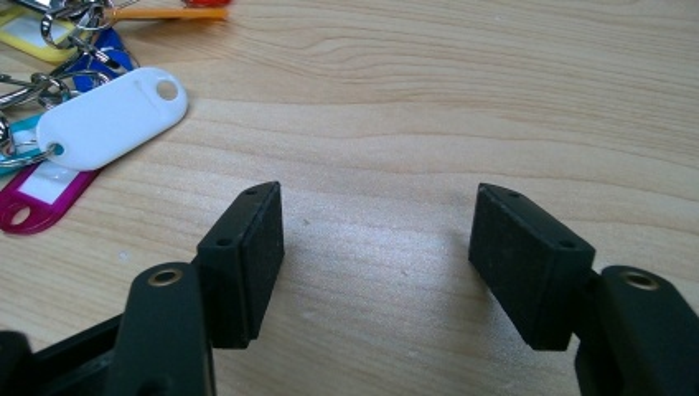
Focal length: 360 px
To grasp the white tag @ x=107, y=121, the gripper must open about two centimetres.
Taking its longest dimension, the white tag @ x=107, y=121 measures about four centimetres.
From the viewpoint of this photo, the white tag @ x=107, y=121 is twelve centimetres away.
